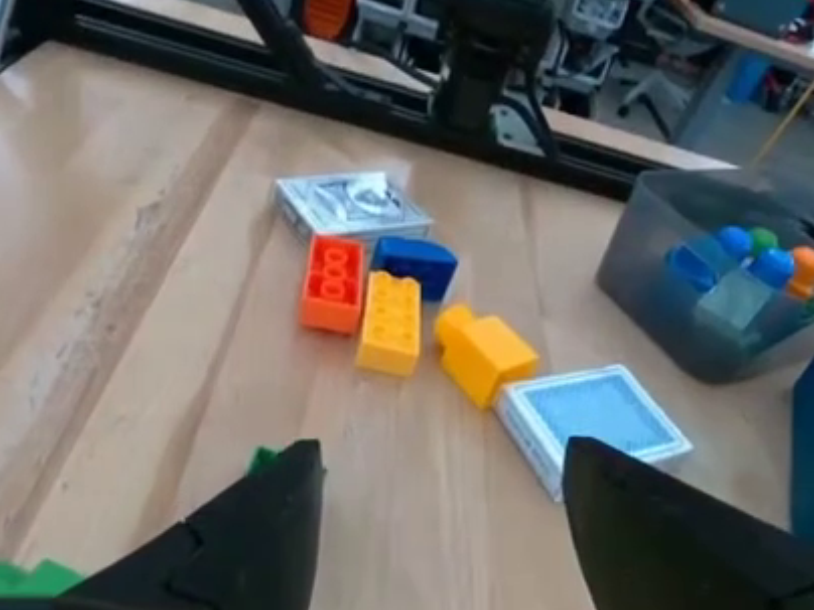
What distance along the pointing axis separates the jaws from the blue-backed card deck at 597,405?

Something like 23.0 cm.

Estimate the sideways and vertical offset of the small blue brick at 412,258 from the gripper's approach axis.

The alignment correction needed for the small blue brick at 412,258 in the end effector's frame is 0.9 cm to the right and 3.0 cm down.

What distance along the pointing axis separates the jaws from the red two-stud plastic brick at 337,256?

Something like 28.9 cm.

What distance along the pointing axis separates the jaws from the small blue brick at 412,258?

Something like 29.0 cm.

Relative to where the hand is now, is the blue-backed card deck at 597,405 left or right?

Easy: right.

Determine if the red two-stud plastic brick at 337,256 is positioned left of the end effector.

Yes

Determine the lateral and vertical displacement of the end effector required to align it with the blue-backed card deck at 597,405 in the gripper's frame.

The sideways and vertical offset from the gripper's axis to the blue-backed card deck at 597,405 is 11.0 cm to the right and 9.8 cm down.

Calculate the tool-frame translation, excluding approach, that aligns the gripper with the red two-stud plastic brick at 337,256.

Move the gripper 3.5 cm to the left and 2.8 cm down.

